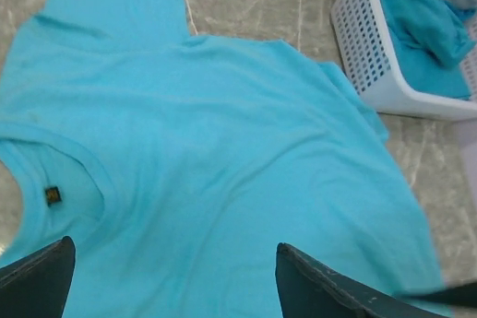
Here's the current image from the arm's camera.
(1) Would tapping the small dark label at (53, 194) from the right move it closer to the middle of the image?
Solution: No.
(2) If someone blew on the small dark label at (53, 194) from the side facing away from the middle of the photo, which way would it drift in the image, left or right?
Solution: Right.
